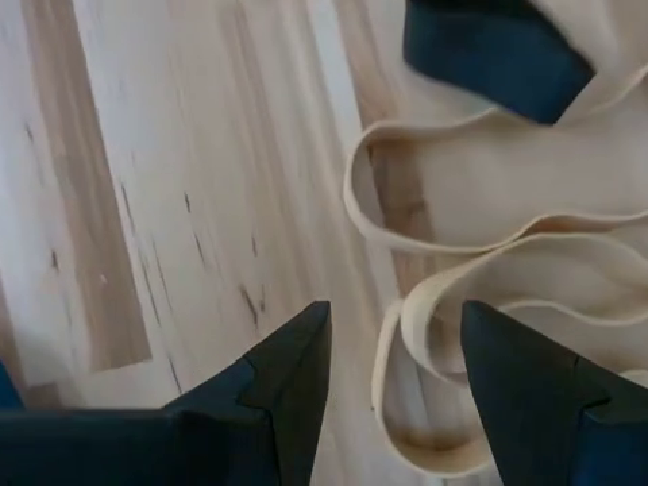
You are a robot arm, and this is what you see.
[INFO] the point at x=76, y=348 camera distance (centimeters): 16
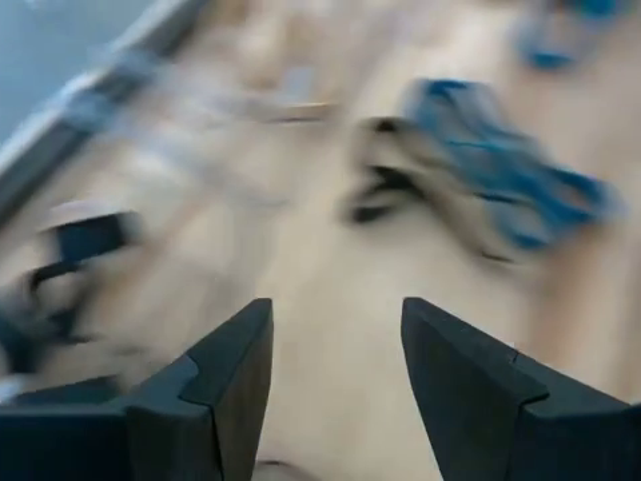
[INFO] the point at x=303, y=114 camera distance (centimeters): 32
